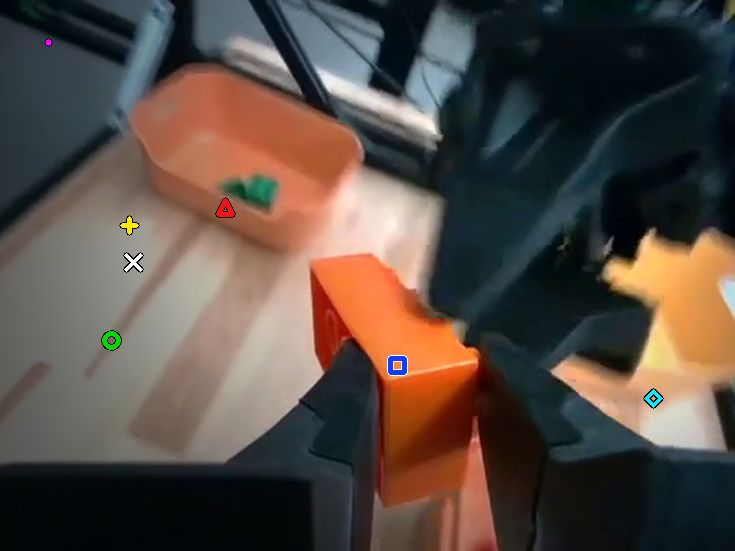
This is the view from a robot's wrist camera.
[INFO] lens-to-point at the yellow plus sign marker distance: 47.3 cm
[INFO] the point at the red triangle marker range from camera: 47.7 cm
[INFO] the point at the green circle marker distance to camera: 39.6 cm
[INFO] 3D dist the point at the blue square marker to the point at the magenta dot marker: 244.0 cm
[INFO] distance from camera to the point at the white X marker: 44.9 cm
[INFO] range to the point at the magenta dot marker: 194.2 cm
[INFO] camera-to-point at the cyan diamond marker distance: 49.7 cm
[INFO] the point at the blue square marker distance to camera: 9.5 cm
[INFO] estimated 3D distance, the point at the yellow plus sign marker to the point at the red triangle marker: 9.5 cm
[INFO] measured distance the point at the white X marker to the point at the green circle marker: 8.4 cm
